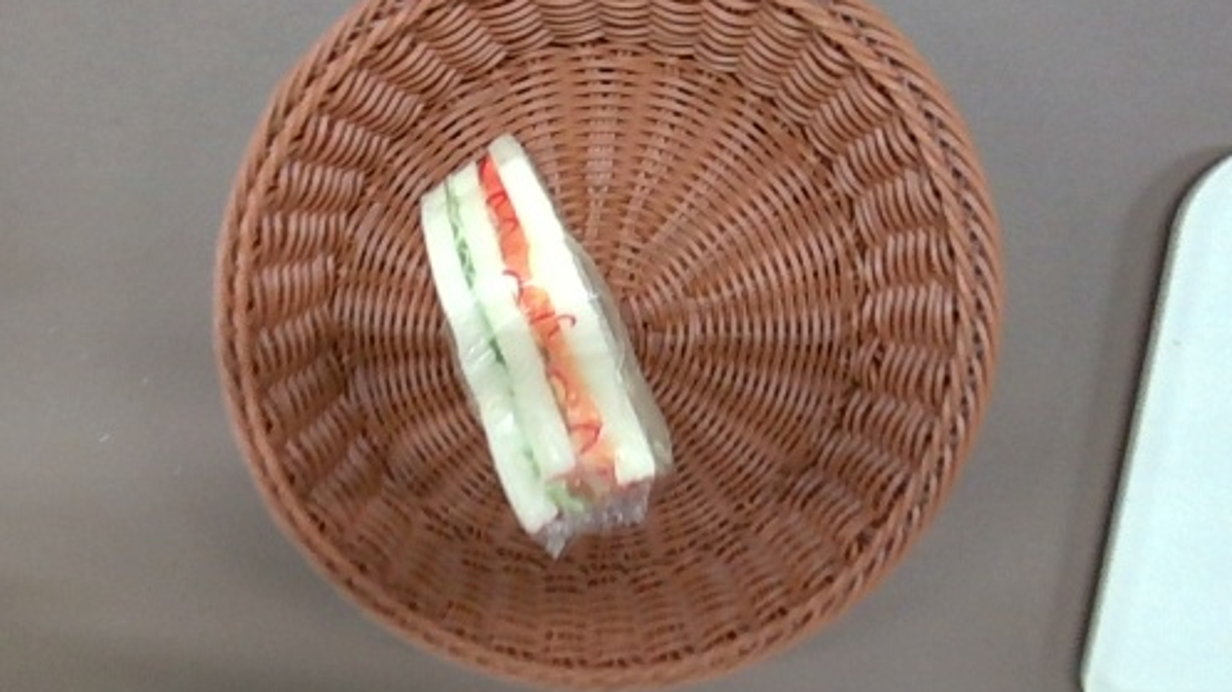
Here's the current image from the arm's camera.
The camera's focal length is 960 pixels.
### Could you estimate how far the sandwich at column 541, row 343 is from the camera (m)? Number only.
0.314

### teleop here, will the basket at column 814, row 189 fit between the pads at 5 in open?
No.

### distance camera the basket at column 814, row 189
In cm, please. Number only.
37.6

